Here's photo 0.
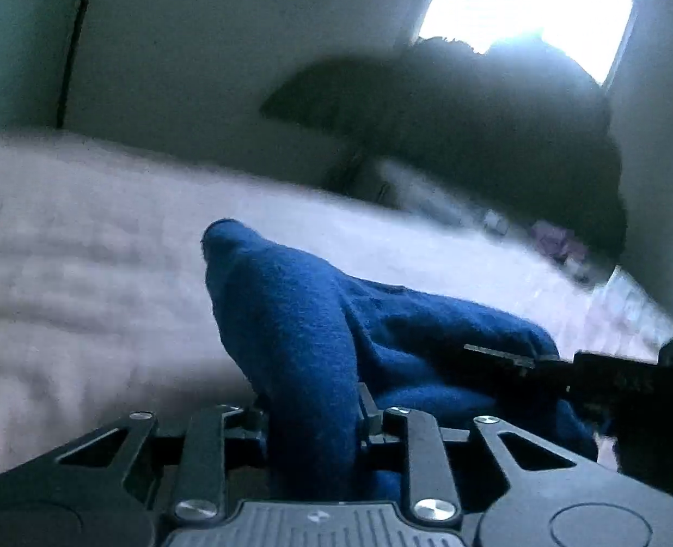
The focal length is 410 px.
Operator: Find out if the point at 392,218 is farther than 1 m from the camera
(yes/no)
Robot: No
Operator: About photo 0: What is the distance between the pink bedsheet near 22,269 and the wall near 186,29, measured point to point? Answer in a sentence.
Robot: A string stretched from the pink bedsheet near 22,269 to the wall near 186,29 would measure 1.246 m.
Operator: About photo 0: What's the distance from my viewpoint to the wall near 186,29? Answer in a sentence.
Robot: The wall near 186,29 appears at a camera distance of 1.153 m.
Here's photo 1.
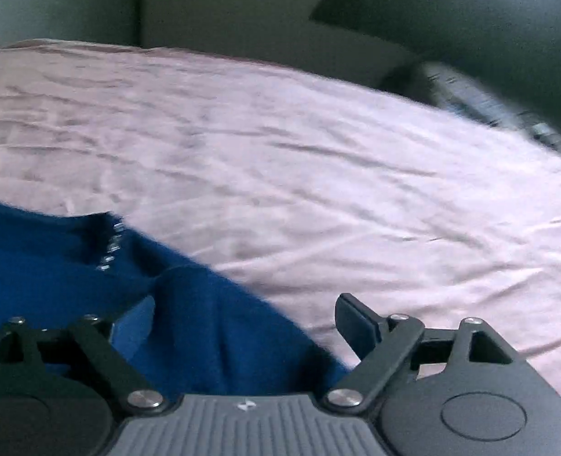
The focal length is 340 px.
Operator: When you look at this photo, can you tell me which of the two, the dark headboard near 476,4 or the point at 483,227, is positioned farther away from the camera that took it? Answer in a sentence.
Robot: Between the point at 483,227 and the dark headboard near 476,4, the one that lies farther from the camera is the dark headboard near 476,4.
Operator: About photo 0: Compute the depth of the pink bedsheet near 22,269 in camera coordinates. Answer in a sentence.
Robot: The pink bedsheet near 22,269 sits 0.276 m from the camera.
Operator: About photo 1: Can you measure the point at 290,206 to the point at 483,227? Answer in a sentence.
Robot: A string stretched from the point at 290,206 to the point at 483,227 would measure 0.176 m.
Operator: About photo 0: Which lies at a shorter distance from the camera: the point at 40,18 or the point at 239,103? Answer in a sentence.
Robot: Of the point at 40,18 and the point at 239,103, nearest the camera position is the point at 40,18.
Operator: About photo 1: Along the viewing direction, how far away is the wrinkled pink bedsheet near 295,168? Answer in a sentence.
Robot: The distance from the camera to the wrinkled pink bedsheet near 295,168 is 0.271 m.
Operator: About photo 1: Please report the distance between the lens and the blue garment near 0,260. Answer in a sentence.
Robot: The camera depth at the blue garment near 0,260 is 0.144 m.
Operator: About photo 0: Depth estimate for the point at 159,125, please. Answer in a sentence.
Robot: The estimated depth of the point at 159,125 from the camera is 1.309 m.
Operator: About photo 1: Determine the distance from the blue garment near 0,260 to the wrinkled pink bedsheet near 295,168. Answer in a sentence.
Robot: The actual distance between the blue garment near 0,260 and the wrinkled pink bedsheet near 295,168 is close to 0.223 m.
